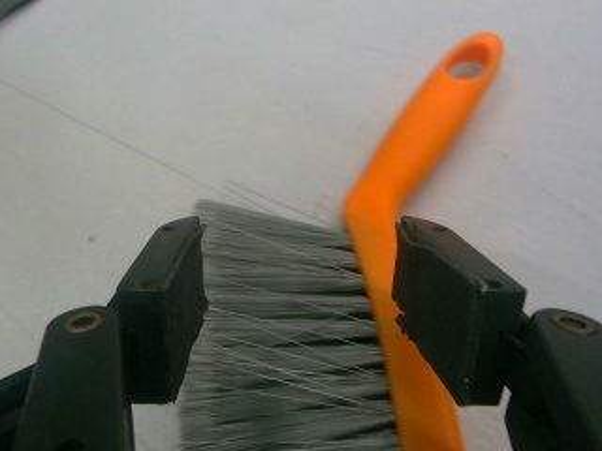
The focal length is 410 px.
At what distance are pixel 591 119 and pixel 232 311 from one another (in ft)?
0.53

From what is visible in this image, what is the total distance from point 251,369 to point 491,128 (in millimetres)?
139

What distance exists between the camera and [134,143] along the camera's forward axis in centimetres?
20.0

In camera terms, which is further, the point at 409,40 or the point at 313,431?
the point at 409,40

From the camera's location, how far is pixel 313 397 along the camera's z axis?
11.7 cm

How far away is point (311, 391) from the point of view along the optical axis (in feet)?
0.39

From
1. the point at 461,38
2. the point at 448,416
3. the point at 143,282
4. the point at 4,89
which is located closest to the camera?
the point at 143,282

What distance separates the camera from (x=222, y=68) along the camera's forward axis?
0.22 metres

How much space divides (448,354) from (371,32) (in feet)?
0.62

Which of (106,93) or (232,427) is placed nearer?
(232,427)

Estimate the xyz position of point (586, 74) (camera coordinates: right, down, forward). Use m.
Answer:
(0.122, -0.066, 0.188)

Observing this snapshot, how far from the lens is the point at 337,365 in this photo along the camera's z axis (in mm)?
123

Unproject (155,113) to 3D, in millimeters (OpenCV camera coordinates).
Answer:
(-77, -59, 209)

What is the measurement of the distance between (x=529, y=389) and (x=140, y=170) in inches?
6.91

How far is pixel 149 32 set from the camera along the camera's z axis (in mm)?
246

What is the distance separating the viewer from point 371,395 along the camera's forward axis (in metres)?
0.12

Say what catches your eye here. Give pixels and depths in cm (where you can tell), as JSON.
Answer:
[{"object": "orange handle", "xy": [418, 149], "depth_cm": 16.9}, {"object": "small brush", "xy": [390, 311]}]

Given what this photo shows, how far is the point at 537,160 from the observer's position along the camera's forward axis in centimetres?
16.9
